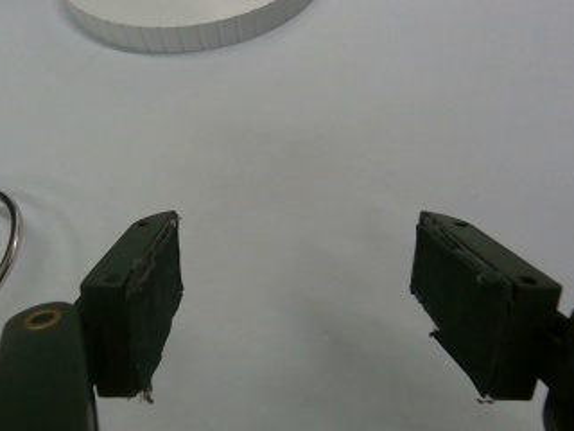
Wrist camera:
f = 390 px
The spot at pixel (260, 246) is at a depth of 15.2 centimeters.
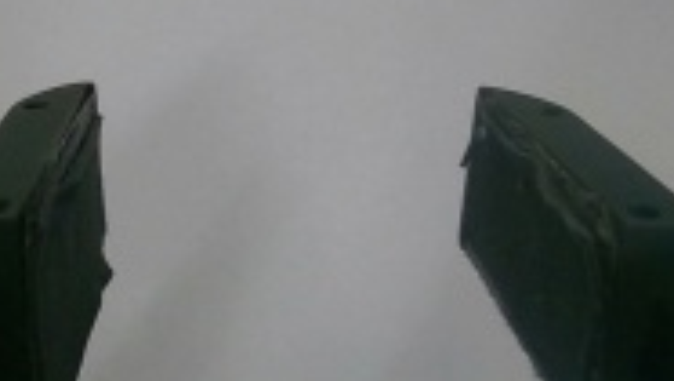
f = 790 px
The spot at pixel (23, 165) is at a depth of 8.2 centimeters.
